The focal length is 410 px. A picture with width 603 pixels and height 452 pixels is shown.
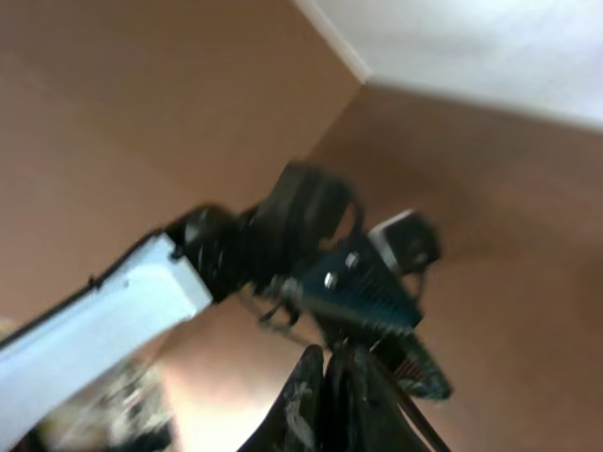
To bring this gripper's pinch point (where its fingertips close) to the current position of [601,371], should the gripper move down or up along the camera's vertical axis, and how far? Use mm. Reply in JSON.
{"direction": "down", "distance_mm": 109}

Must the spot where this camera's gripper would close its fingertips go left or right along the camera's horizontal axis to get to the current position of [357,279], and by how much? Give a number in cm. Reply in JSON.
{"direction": "right", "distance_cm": 2.8}

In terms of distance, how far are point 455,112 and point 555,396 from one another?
18.27 inches

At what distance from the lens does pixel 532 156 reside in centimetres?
53.6

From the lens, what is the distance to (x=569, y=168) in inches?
19.36

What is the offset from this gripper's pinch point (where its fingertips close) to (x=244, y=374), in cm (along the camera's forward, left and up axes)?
(63.5, 10.7, -22.8)

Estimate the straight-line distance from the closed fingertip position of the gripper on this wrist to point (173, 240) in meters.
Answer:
0.25

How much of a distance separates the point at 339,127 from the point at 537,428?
678mm

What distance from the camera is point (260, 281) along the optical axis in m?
0.35

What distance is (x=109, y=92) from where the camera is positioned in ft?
2.34

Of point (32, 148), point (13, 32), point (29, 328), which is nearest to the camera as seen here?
point (29, 328)

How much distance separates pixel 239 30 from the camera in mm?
760

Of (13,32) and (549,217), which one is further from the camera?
(13,32)

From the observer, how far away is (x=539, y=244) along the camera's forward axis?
1.559ft

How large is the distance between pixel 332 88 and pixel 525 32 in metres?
0.47

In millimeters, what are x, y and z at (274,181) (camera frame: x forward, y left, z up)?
(917, 57, 99)

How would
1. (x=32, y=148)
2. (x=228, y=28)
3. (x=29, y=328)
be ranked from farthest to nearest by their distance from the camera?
(x=228, y=28)
(x=32, y=148)
(x=29, y=328)

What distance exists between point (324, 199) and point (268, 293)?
0.10 m

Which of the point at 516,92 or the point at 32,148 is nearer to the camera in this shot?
the point at 516,92

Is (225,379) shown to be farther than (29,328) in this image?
Yes

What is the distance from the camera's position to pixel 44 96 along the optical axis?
67.6 centimetres

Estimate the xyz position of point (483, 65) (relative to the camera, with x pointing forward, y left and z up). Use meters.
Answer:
(0.584, -0.272, 0.239)

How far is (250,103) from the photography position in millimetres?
824

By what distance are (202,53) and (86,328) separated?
59.8 centimetres

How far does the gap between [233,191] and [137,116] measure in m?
0.23

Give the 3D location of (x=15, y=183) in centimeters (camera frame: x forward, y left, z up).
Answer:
(70.8, 46.8, 6.9)

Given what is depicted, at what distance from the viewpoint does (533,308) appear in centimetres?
44.7
